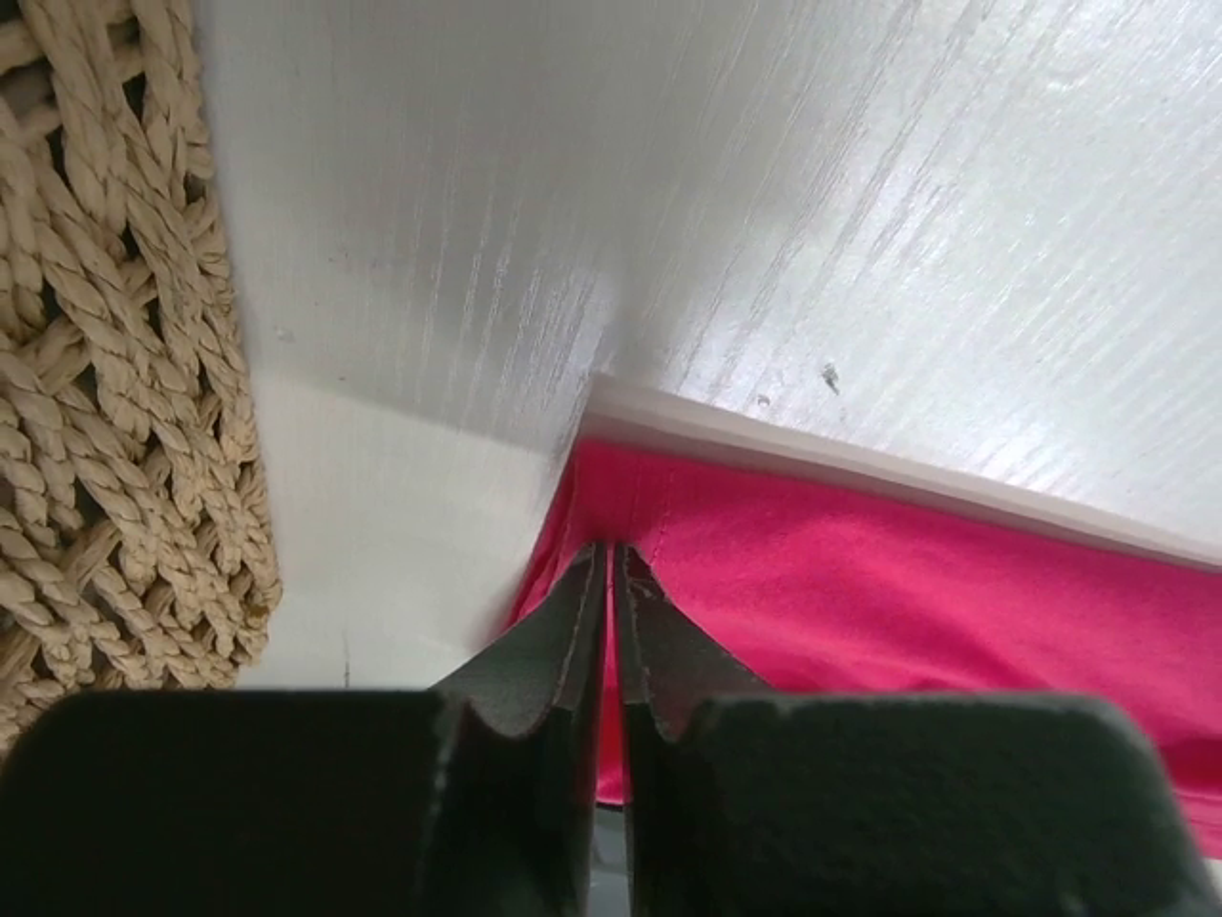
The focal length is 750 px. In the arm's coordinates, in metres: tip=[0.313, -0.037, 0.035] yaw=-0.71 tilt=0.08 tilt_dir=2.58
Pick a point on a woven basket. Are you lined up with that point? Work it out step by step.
Woven basket: at (138, 562)
Where the gripper would land: (613, 500)
Gap right in the image: about -0.079 m
Gap up in the image: about 0.019 m (measured in the arm's xy plane; from this camera angle, the point appears below the landing spot)
Image right, in the arm's axes = (cos(yaw), sin(yaw)) = (cos(-0.71), sin(-0.71)) = (0.758, -0.652)
Image up, in the arm's axes = (-sin(yaw), cos(yaw)) = (0.652, 0.758)
Move = gap right * image right + gap up * image up = -0.079 * (0.758, -0.652) + 0.019 * (0.652, 0.758) = (-0.047, 0.066) m
New position = tip + move = (0.313, -0.037) + (-0.047, 0.066) = (0.266, 0.029) m
Distance to move = sqrt((-0.047)^2 + 0.066^2) = 0.081 m
Lined up (within 0.02 m)? 0.081 >= 0.02, so no
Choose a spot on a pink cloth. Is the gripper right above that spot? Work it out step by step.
Pink cloth: at (833, 587)
Where the gripper would land: (613, 500)
Gap right in the image: about 0.049 m
Gap up in the image: about -0.021 m
Image right, in the arm's axes = (cos(yaw), sin(yaw)) = (cos(-0.71), sin(-0.71)) = (0.758, -0.652)
Image up, in the arm's axes = (-sin(yaw), cos(yaw)) = (0.652, 0.758)
Move = gap right * image right + gap up * image up = 0.049 * (0.758, -0.652) + (-0.021) * (0.652, 0.758) = (0.023, -0.048) m
New position = tip + move = (0.313, -0.037) + (0.023, -0.048) = (0.336, -0.085) m
Distance to move = sqrt(0.023^2 + (-0.048)^2) = 0.053 m
Lined up (within 0.02 m)? 0.053 >= 0.02, so no
